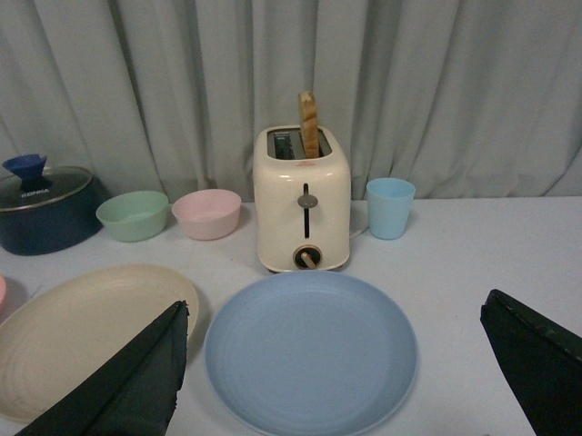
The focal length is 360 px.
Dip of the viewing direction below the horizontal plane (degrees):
30
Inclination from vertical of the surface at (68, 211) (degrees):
3
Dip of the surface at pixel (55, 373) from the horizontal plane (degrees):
1
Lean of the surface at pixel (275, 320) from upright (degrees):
88
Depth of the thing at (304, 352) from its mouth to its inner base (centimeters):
2.0
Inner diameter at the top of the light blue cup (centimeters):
7.8
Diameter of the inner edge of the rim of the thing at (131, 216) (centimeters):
10.1
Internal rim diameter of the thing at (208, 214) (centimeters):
10.1
